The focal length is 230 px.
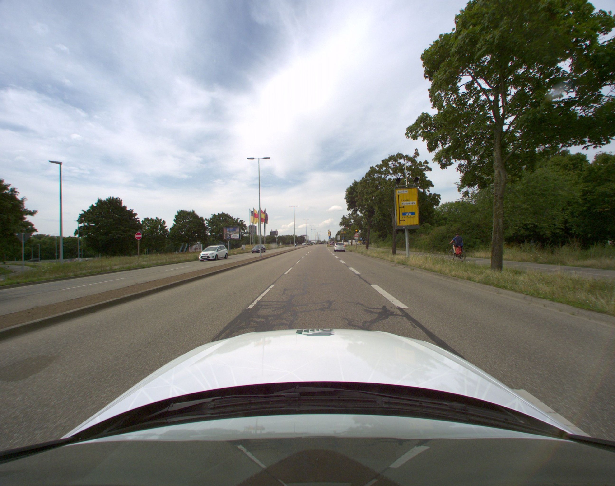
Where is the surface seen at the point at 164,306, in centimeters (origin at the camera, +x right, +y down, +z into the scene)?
(-377, 163, 588)

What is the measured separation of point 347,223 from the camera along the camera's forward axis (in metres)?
57.2

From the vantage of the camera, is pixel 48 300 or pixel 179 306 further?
pixel 48 300

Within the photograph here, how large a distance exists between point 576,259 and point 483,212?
11404mm

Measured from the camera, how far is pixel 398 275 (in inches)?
418

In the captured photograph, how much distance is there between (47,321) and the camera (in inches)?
175

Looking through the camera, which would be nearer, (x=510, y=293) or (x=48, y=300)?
(x=510, y=293)

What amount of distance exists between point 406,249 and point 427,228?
685 cm

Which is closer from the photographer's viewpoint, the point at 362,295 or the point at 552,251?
the point at 362,295

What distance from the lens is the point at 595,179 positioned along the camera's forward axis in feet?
72.9

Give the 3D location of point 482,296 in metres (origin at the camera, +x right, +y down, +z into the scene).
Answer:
(4.74, 1.51, 6.39)

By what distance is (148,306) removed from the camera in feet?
19.4

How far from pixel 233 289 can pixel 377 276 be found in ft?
20.3

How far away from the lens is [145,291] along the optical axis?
709 cm

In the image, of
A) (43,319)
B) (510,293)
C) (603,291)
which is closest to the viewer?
(43,319)

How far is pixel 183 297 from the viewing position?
685 cm

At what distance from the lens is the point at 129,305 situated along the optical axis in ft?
19.6

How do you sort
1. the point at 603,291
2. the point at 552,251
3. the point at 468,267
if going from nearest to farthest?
the point at 603,291 → the point at 468,267 → the point at 552,251

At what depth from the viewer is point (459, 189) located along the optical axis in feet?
41.5

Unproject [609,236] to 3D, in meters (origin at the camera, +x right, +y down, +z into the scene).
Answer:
(36.29, -0.60, 28.04)

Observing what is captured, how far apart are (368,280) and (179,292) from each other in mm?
6896

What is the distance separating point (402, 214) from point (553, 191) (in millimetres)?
13910

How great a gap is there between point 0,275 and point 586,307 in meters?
16.9
